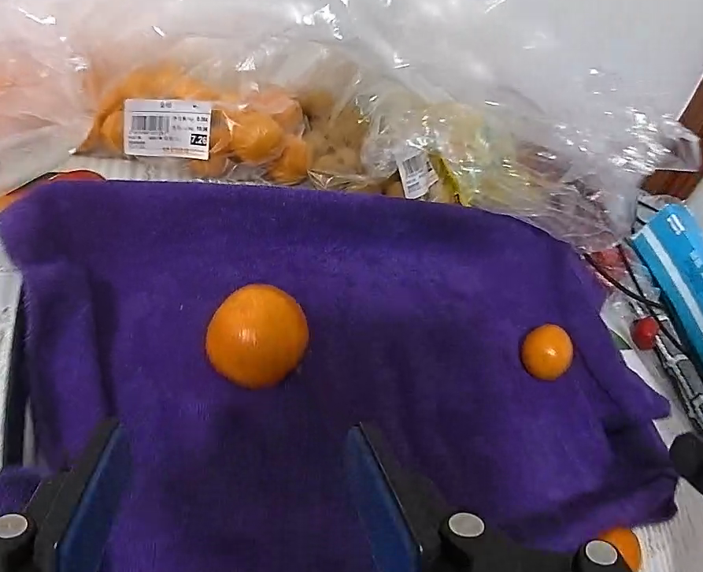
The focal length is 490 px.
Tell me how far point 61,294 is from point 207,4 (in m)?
0.156

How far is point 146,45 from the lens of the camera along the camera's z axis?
0.212 m

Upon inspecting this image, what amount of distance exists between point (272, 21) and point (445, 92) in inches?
4.22

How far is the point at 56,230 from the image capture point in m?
0.191

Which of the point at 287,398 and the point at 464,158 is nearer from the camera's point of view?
the point at 287,398

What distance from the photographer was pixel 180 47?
219mm

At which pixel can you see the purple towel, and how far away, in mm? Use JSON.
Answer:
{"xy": [325, 392], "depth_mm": 218}

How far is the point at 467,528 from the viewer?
0.246ft

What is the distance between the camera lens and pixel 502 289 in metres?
0.319

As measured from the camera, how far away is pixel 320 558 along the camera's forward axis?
0.168 meters

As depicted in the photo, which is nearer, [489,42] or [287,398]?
[287,398]

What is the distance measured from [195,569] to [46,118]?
0.621ft

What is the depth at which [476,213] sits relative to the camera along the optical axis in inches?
12.28

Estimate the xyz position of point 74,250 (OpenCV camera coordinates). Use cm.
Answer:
(-12.8, -1.8, 19.9)

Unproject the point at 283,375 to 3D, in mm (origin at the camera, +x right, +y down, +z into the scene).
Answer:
(-28, 37, 197)

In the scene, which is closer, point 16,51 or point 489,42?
point 16,51

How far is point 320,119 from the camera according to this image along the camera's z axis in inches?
11.66

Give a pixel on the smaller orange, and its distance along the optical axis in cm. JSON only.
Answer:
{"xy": [547, 351], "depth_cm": 26.4}

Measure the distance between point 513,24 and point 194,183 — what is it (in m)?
0.194
